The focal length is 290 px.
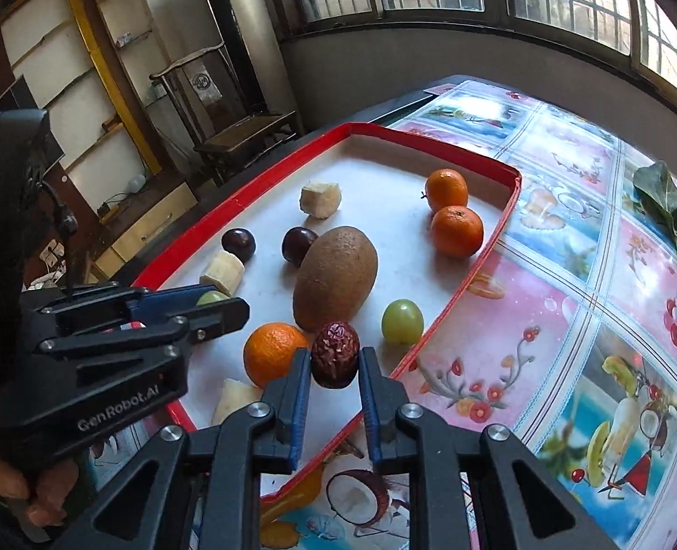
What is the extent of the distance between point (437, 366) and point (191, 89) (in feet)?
5.246

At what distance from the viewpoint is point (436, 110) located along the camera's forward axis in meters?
0.340

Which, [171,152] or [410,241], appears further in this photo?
[171,152]

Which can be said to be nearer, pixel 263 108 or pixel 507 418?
pixel 507 418

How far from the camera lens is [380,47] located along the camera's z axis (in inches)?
41.25

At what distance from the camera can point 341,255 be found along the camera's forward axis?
0.469ft

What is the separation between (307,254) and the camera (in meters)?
0.152

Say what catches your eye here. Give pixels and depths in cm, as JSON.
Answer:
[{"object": "loose green grape", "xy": [402, 322], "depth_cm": 14.0}, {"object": "wrinkled dark red date", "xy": [335, 354], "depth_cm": 11.4}, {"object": "small orange mandarin", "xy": [274, 352], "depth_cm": 12.6}]

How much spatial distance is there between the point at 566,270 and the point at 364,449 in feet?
0.588

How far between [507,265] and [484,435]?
14.3 cm

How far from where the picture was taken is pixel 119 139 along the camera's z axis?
122.6cm

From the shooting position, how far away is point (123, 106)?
109.9cm

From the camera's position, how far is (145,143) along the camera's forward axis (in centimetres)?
133.8

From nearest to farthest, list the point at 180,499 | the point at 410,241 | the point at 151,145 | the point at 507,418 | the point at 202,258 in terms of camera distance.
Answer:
the point at 180,499 → the point at 507,418 → the point at 410,241 → the point at 202,258 → the point at 151,145

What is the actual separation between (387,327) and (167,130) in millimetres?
1870

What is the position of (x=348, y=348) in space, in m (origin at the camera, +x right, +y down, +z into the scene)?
(0.004, 0.031, 0.117)

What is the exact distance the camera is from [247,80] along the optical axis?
1.296m

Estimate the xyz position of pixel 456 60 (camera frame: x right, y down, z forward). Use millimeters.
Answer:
(493, -901, 865)
